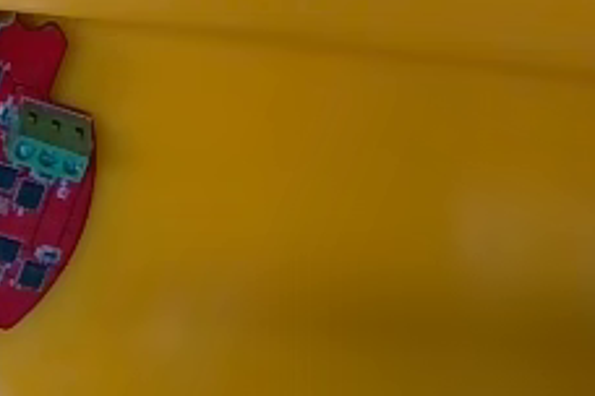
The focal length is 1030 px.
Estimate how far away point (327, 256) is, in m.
0.228
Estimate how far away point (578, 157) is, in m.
0.222
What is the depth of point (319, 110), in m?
0.219
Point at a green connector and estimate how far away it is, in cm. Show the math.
Pixel: (50, 141)
Edge pixels: (7, 133), (88, 154)
Apparent size = √((88 − 7)² + (154 − 133)²) = 84 px
Actual size ≈ 1.7 cm
Distance = focal length × actual size ÷ apparent size = 1030 × 1.7 ÷ 84 = 20.8 cm
